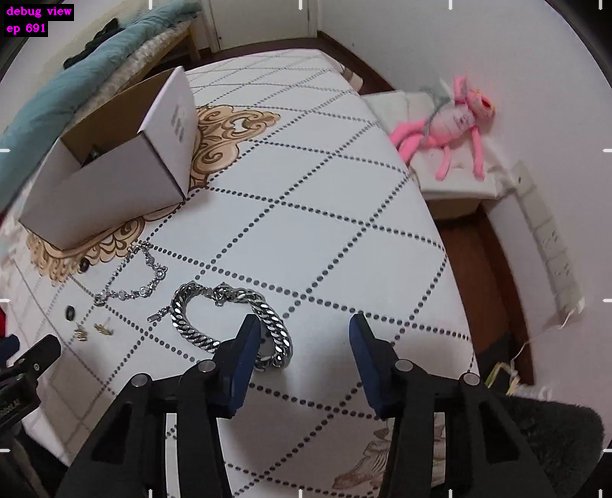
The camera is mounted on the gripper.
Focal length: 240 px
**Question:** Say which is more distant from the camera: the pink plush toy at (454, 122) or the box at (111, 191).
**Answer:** pink plush toy

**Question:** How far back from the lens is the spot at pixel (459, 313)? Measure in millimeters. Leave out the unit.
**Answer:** 125

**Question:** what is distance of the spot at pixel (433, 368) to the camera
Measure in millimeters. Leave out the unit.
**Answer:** 114

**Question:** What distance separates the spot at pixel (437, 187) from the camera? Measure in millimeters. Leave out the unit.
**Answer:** 458

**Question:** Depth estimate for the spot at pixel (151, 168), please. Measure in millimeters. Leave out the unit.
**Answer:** 120

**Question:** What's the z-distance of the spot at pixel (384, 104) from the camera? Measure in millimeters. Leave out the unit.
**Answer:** 569

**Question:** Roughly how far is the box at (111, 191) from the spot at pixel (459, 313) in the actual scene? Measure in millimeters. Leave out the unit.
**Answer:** 252

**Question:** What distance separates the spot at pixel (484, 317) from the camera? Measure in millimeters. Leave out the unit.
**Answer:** 539

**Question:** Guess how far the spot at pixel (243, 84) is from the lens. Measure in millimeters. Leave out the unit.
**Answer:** 230

